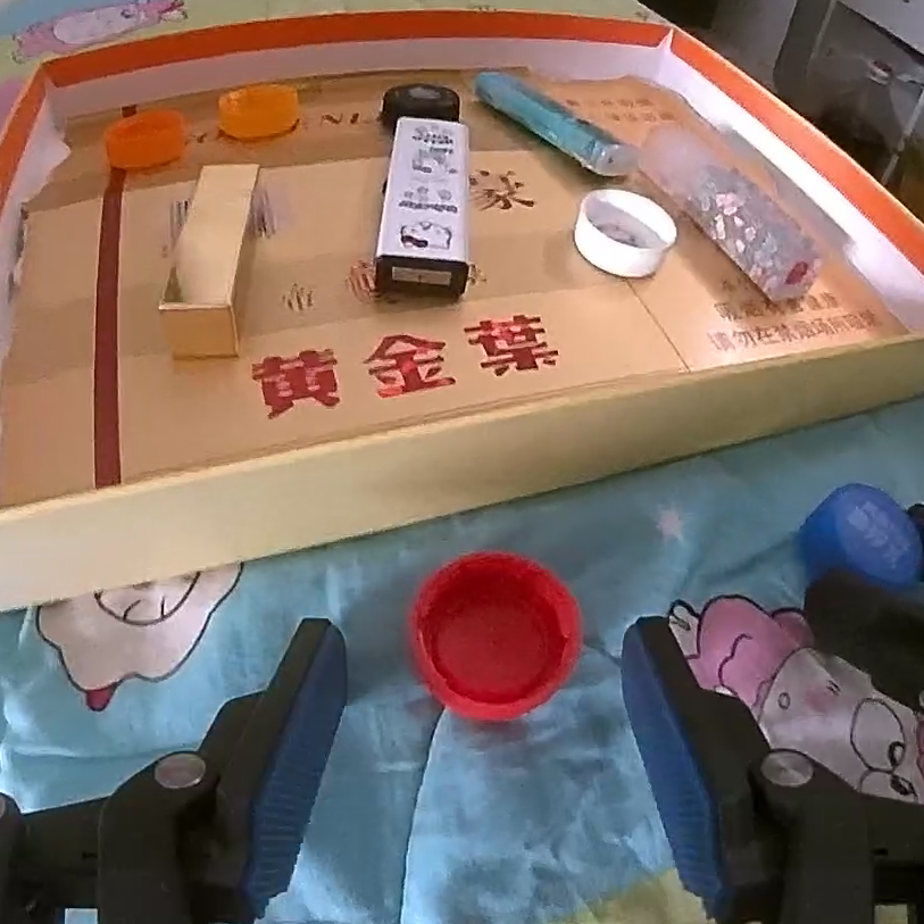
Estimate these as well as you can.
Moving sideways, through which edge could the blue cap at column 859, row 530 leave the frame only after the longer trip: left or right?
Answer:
left
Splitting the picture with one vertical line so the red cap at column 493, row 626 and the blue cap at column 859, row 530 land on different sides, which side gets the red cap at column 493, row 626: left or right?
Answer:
left
